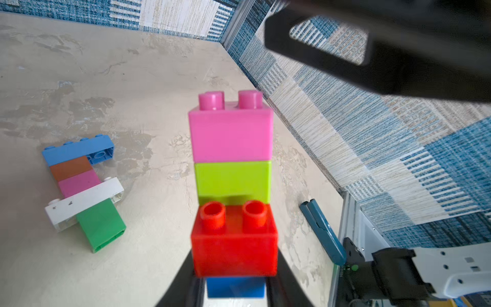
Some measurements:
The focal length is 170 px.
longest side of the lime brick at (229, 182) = 1.2 in.
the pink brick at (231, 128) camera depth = 2.5 in.
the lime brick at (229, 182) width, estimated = 0.7 in.
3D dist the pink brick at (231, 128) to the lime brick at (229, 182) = 0.8 in.
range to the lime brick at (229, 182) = 2.8 in.
